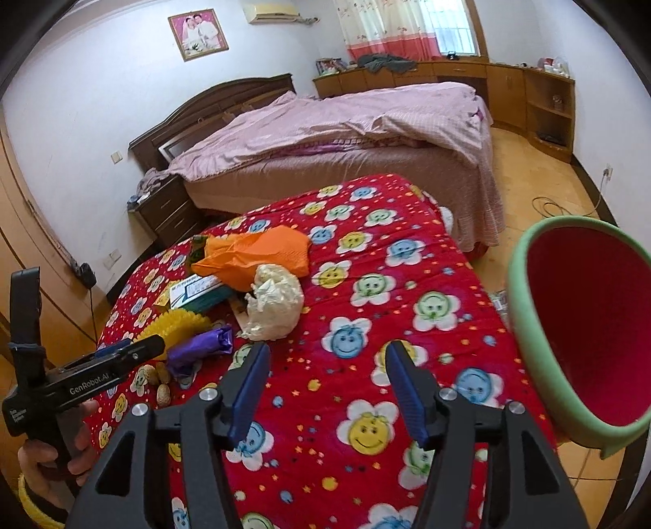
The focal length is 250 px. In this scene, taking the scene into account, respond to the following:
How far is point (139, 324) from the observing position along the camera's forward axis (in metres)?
0.294

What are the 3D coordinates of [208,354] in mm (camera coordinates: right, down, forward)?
(-105, 64, 200)

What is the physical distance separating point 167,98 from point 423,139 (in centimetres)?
221.9

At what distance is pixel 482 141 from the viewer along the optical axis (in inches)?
22.95

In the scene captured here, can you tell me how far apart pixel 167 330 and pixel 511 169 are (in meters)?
2.043

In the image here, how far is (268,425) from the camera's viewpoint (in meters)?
0.158

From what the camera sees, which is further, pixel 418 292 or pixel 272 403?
pixel 418 292

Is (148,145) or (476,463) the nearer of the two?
(476,463)

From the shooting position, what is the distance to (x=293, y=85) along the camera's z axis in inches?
94.40

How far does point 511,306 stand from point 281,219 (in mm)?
310

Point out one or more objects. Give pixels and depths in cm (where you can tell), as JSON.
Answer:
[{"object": "paper ball", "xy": [275, 301], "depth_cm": 18.3}, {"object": "green-rimmed red bin", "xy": [586, 322]}]

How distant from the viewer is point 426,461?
0.112m

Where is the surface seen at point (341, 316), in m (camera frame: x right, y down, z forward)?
(0.013, 0.028, 0.207)

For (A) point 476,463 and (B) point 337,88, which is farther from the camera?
(B) point 337,88

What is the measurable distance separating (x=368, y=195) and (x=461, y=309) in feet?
0.718

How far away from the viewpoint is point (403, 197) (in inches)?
12.07

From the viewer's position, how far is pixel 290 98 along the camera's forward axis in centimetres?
222.9

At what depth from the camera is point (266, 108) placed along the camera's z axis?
201.5 centimetres
